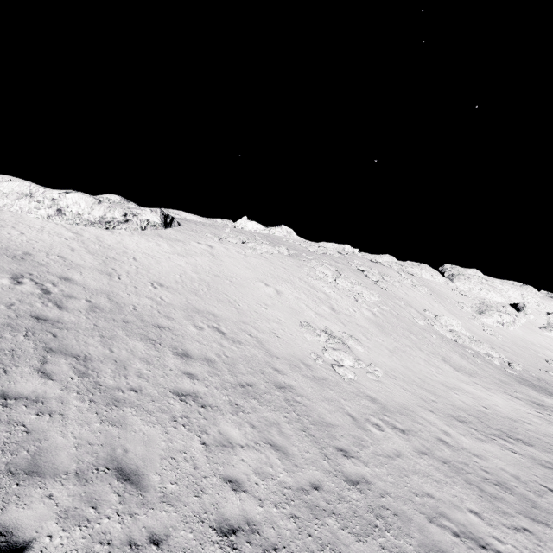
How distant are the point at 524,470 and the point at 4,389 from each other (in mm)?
18345

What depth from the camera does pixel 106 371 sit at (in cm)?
866

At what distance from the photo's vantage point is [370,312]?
2433 centimetres

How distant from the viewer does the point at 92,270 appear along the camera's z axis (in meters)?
15.3

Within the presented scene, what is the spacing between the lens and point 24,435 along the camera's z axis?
5.83m

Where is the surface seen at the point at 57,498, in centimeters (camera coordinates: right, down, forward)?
(-398, 403, 502)

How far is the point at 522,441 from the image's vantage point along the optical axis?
1391cm

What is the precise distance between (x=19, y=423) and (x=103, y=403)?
5.60 feet

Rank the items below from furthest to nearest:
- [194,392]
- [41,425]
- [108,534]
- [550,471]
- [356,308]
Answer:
[356,308]
[550,471]
[194,392]
[41,425]
[108,534]

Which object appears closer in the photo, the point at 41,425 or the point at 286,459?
the point at 41,425

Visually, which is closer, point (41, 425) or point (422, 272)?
point (41, 425)

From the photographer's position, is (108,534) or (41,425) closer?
(108,534)

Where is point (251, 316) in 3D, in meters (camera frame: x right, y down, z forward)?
(-1.54, 2.43, 16.73)

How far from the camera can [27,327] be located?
29.9 feet

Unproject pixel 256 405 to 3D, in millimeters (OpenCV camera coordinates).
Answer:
(-719, 4577, 9797)

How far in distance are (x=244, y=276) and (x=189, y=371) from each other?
12.5 m

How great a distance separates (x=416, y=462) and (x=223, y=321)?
405 inches

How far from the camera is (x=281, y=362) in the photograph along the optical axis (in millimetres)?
13219

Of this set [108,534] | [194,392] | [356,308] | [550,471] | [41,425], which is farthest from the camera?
[356,308]

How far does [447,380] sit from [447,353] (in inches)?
204

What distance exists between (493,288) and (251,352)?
71.9 meters

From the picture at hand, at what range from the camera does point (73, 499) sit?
5.09 metres

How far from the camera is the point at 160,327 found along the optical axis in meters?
12.2
